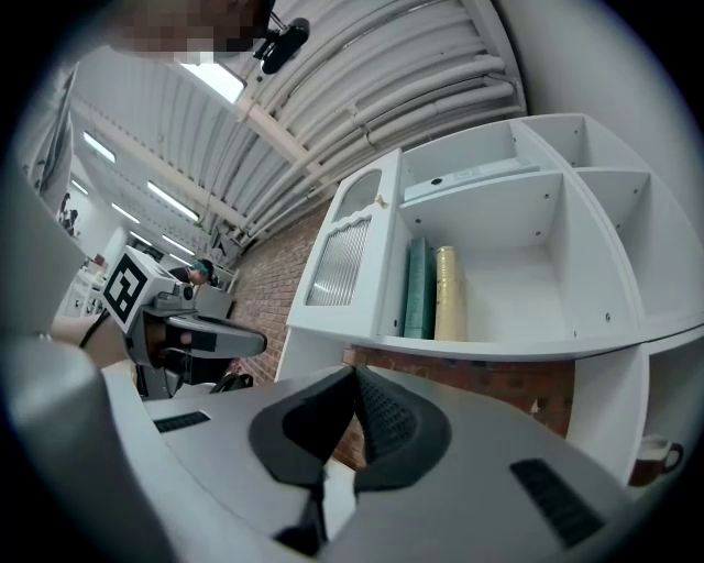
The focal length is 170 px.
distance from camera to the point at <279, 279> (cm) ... 149.9
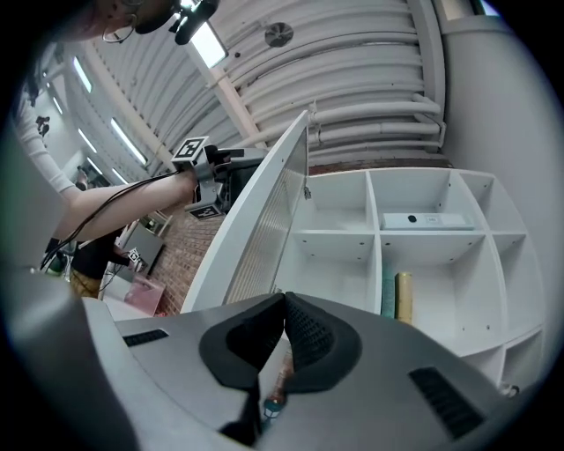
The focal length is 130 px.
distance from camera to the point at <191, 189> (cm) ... 21.4
